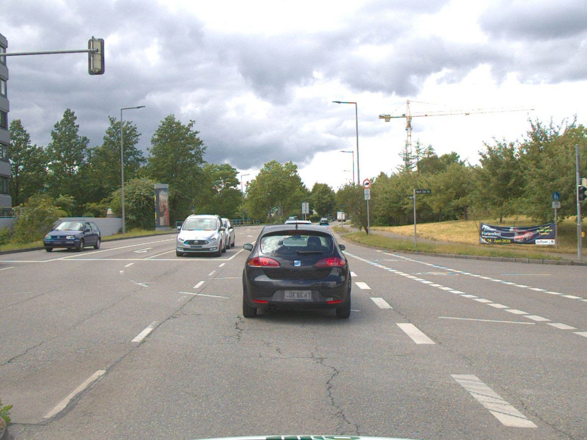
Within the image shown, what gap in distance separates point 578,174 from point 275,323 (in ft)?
74.6

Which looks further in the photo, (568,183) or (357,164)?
(357,164)

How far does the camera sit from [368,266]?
20.3 meters

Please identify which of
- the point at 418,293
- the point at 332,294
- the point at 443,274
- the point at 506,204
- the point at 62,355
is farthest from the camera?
the point at 506,204

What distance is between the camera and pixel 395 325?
900 centimetres

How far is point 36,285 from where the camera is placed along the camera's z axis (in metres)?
14.3

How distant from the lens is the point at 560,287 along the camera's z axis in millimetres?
14206

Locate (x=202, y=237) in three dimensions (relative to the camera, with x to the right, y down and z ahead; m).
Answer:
(-3.73, 0.67, 24.23)

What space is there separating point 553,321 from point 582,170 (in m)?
20.5

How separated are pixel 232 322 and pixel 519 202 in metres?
28.5

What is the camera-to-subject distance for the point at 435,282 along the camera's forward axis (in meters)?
15.3

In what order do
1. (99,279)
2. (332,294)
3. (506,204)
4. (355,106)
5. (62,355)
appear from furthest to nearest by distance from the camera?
(355,106) → (506,204) → (99,279) → (332,294) → (62,355)

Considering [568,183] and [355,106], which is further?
[355,106]

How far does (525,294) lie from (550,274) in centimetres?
577

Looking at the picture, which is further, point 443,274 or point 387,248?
point 387,248

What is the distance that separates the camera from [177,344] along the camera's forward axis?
744 cm

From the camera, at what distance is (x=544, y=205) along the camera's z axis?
29.7m

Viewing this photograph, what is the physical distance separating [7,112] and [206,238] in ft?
161

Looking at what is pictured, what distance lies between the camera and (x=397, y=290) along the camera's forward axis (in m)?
13.4

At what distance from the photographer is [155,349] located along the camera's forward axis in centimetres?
711

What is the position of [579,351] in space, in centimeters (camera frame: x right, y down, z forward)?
(342, 150, 715)

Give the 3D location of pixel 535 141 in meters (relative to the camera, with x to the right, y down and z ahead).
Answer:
(14.86, -4.62, 36.72)

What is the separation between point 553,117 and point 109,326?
3367cm
